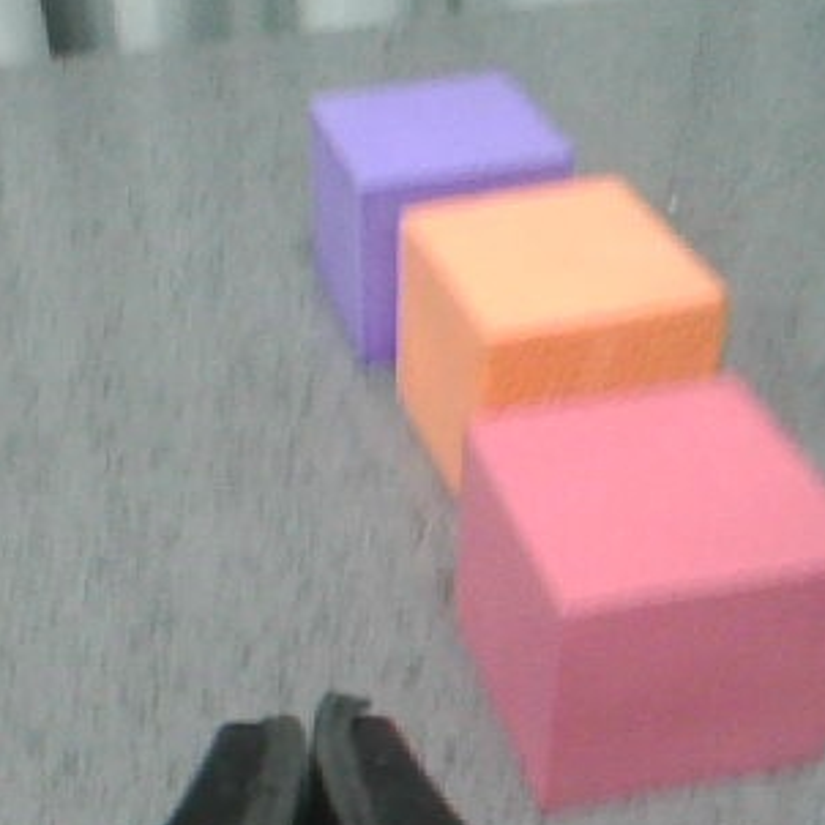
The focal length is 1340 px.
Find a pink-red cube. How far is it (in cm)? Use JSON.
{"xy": [667, 583], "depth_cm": 23.1}
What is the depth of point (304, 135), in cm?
51.7
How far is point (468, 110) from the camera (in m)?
0.389
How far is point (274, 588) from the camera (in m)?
0.319
